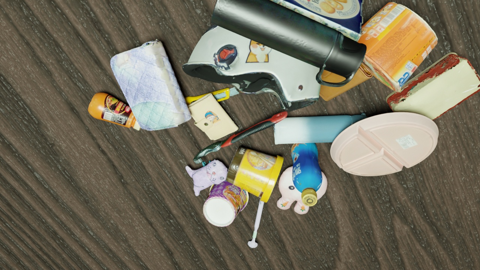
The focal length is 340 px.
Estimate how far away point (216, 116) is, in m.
0.824
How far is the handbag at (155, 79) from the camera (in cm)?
79.0
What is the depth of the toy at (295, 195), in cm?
89.1
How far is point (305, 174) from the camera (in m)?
0.732
